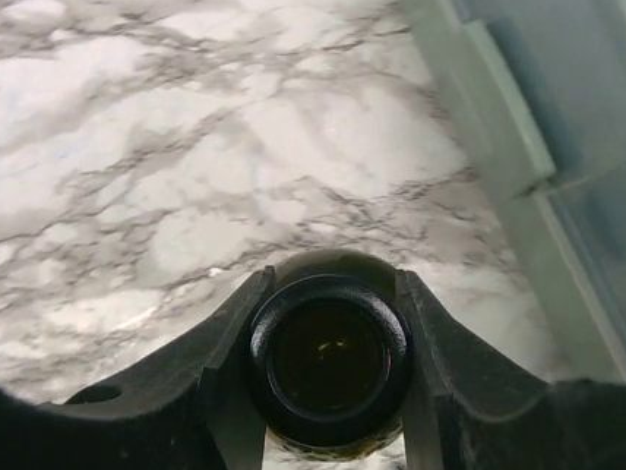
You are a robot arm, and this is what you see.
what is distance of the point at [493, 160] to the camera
333 mm.
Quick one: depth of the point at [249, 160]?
408 mm.
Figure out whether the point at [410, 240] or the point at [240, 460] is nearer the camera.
The point at [240, 460].
